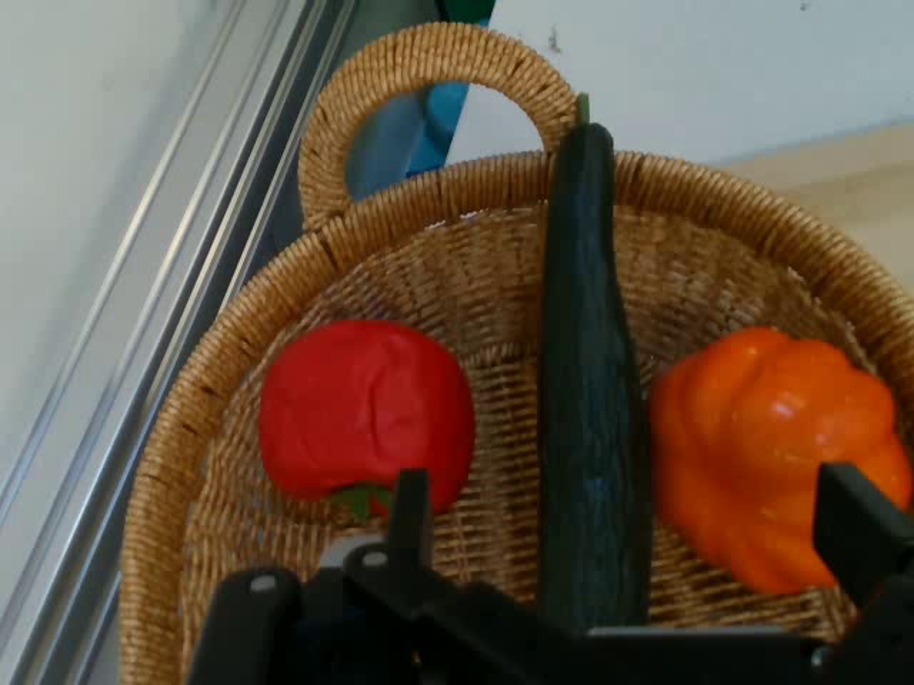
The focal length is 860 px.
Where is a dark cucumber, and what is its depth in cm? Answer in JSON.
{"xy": [589, 387], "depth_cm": 26.4}
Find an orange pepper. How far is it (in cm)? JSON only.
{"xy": [771, 450], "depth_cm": 24.1}
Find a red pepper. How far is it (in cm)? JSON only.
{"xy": [366, 411], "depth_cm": 28.2}
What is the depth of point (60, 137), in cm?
46.5
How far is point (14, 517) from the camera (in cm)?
42.1
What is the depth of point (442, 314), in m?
0.352
